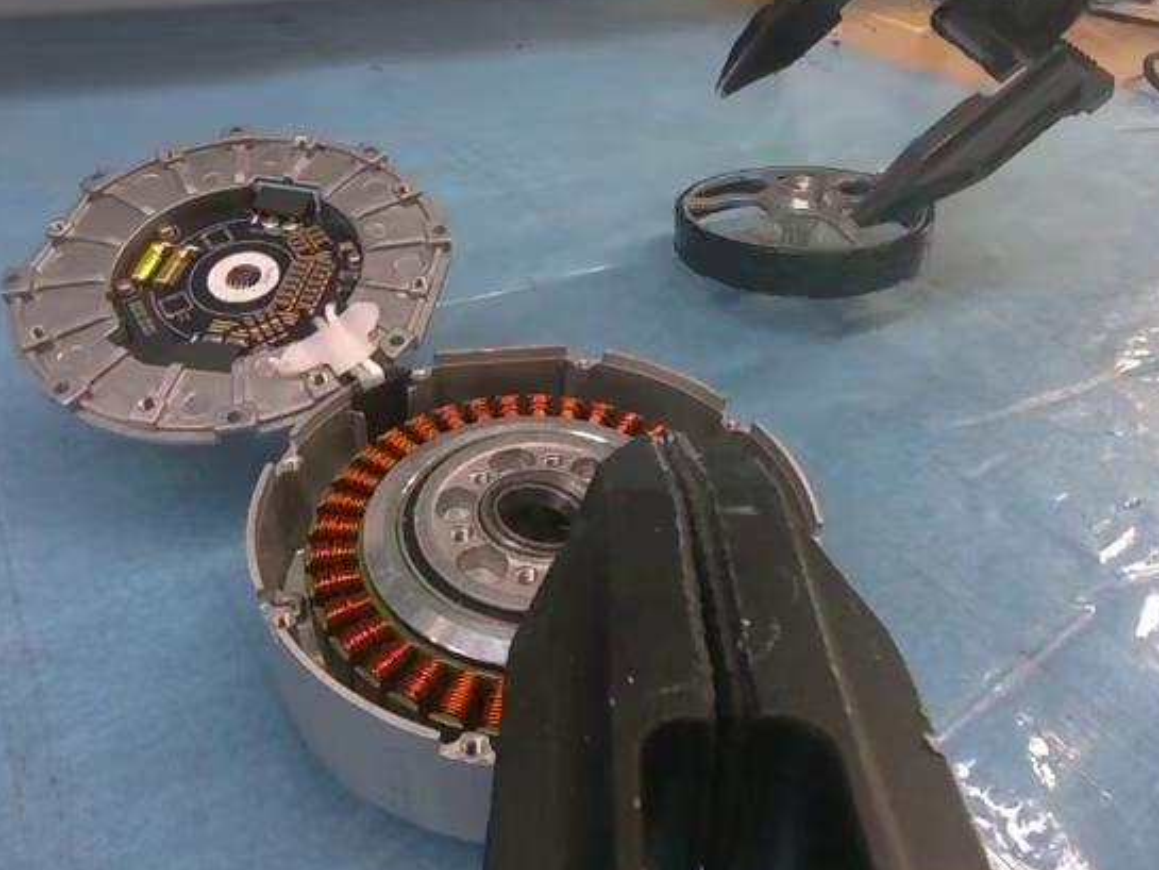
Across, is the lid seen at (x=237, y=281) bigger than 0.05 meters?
Yes
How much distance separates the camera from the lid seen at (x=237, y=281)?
Approximately 7.5 inches.
